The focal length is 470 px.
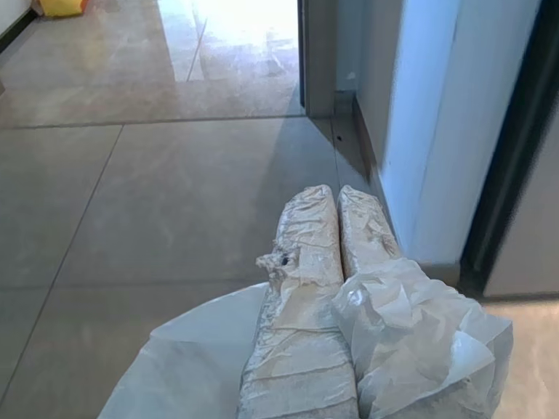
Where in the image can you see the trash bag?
[423,330]

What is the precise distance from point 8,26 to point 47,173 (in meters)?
1.06

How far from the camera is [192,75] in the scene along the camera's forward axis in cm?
164.1

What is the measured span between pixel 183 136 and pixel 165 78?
386 mm

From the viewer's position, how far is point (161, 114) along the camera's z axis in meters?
1.46

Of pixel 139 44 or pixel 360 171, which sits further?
pixel 139 44

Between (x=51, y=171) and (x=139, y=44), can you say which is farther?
(x=139, y=44)

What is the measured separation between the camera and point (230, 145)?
131.9 centimetres

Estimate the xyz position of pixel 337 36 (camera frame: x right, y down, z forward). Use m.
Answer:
(0.153, -0.458, 1.264)

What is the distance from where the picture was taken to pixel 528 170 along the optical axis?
2.203 ft

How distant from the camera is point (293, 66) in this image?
1.67 metres

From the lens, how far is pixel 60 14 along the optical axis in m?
2.10

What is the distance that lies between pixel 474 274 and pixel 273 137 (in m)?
0.69

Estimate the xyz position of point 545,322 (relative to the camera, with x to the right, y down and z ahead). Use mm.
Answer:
(492, 208, 846)

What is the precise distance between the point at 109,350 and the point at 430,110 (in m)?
0.68

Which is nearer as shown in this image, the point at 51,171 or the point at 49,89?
the point at 51,171

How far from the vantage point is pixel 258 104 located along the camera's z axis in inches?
58.41

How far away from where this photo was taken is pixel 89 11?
2162mm
